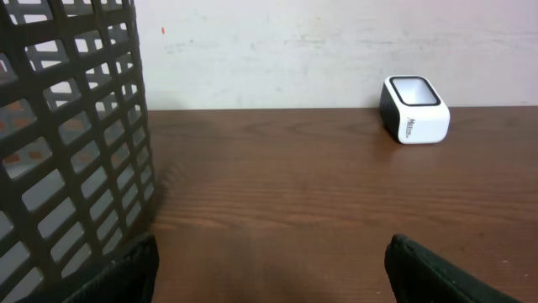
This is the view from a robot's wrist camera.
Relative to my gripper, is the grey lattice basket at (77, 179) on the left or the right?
Left.
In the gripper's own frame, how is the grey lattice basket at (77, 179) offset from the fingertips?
13.3 centimeters left, then 2.7 centimeters down, then 8.8 centimeters forward.
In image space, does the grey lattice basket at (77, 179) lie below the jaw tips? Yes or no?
No.
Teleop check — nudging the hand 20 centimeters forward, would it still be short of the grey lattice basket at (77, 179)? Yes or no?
No.
